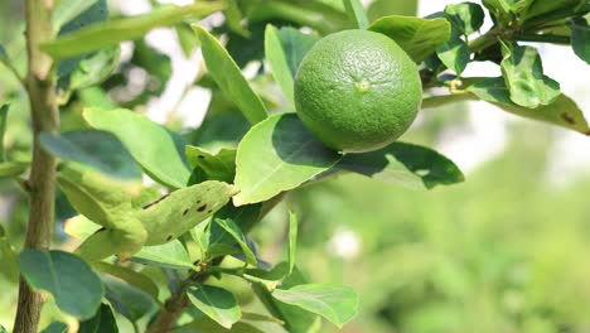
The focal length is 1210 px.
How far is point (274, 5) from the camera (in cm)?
63.2
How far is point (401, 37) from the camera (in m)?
0.479
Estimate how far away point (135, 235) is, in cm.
42.1
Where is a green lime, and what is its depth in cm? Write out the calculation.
Position in the image: (357, 91)
Endpoints: (295, 85), (421, 96)
Apparent span = sqrt((421 - 295)^2 + (96 - 85)^2) = 126 px
True span ≈ 4.8 cm
Distance from the camera = focal length * true span / apparent span = 1210 * 4.8 / 126 = 46.1 cm
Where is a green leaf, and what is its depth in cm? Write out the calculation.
Position in the image: (405, 165)
Endpoints: (342, 159), (462, 173)
Apparent span = sqrt((462 - 342)^2 + (173 - 159)^2) = 121 px
True span ≈ 5.1 cm
Distance from the camera = focal length * true span / apparent span = 1210 * 5.1 / 121 = 51.0 cm
